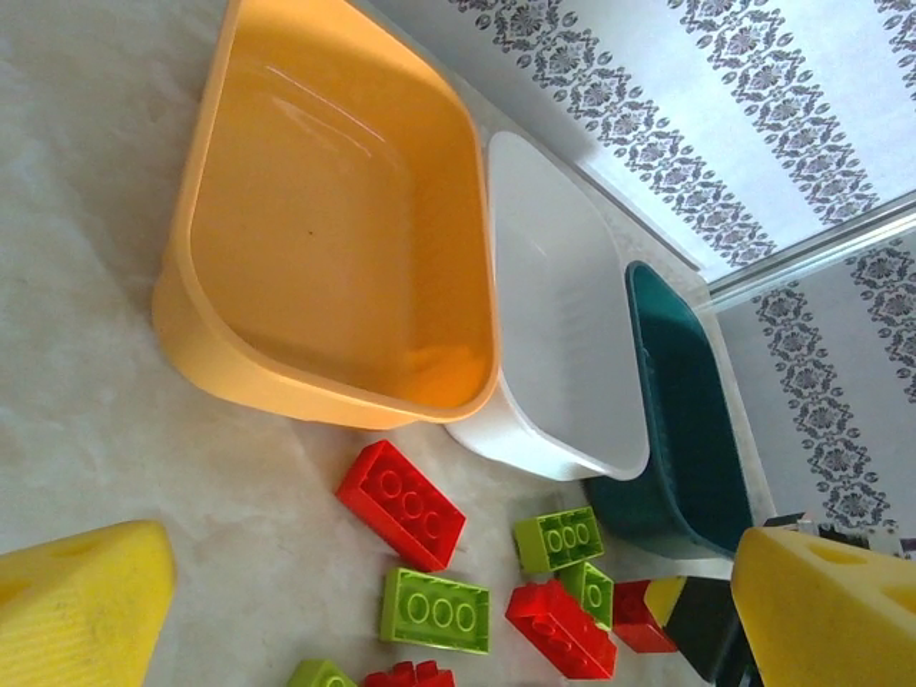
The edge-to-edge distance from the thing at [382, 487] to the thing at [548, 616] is 6.3 centimetres.
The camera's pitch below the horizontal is 38 deg.
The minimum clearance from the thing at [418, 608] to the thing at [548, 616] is 2.8 centimetres.
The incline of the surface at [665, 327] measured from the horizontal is 79 deg.
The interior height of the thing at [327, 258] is 6.3 centimetres.
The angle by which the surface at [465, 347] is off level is 77 deg.
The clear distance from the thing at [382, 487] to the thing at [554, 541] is 6.2 centimetres.
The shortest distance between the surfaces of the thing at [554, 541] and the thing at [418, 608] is 4.5 centimetres.
